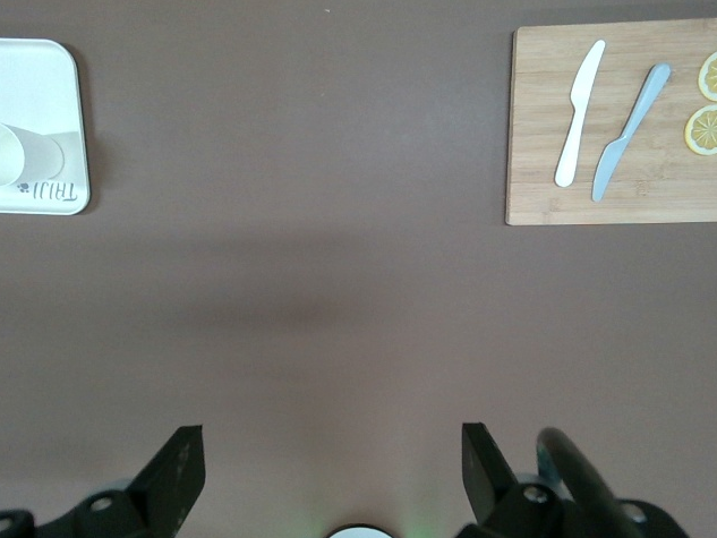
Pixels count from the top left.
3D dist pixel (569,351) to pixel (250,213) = 0.49 m.
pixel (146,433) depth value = 0.68 m.
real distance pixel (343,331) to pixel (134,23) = 0.48 m.
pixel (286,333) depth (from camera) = 0.63 m.
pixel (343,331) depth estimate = 0.63 m.
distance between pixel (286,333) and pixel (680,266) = 0.55 m.
